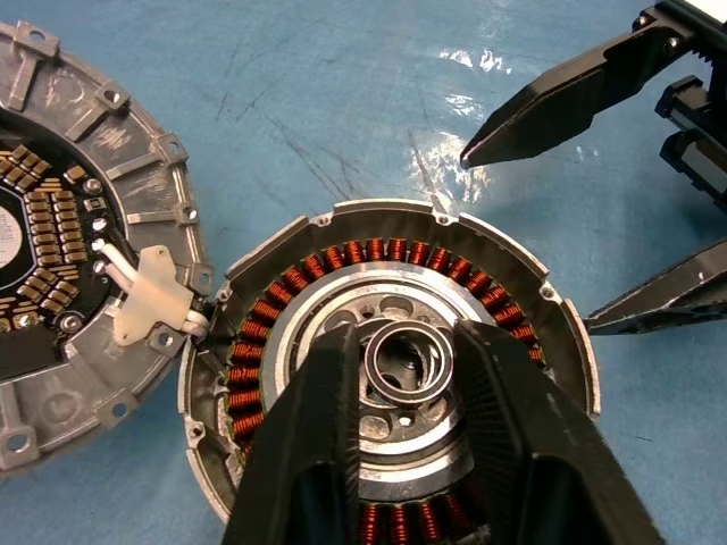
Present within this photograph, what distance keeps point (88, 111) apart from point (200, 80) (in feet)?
0.380

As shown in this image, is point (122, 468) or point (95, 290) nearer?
point (95, 290)

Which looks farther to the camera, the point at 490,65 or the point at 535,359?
the point at 490,65

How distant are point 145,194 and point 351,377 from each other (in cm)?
6.9

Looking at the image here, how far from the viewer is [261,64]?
0.691 ft

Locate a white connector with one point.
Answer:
(153,300)

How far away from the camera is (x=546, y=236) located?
0.550ft

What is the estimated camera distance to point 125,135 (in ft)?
0.352

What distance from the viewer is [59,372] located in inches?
3.65

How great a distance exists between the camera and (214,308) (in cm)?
11.3

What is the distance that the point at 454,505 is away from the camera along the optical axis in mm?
91

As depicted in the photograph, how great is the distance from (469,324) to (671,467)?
87mm

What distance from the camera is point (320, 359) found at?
85 millimetres

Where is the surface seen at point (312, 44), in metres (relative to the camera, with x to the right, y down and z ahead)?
(-0.026, -0.115, 0.217)

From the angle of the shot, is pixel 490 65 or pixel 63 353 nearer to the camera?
pixel 63 353

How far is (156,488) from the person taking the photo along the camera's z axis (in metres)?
0.129

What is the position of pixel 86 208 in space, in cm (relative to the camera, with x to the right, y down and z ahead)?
(-6.6, -1.6, 10.4)

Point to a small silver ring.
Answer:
(408,361)

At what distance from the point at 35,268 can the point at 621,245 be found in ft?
0.607
